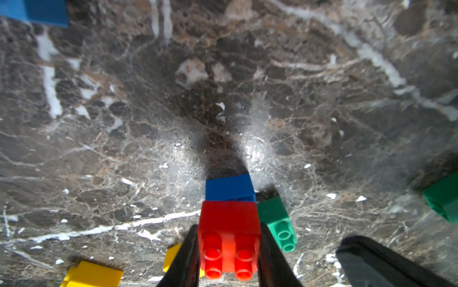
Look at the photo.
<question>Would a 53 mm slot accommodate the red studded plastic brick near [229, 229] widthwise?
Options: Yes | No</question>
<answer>Yes</answer>
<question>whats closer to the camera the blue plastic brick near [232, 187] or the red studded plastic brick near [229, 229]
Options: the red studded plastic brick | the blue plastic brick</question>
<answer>the red studded plastic brick</answer>
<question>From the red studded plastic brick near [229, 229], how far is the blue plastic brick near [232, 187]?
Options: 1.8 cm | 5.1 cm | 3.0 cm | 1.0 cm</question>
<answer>3.0 cm</answer>
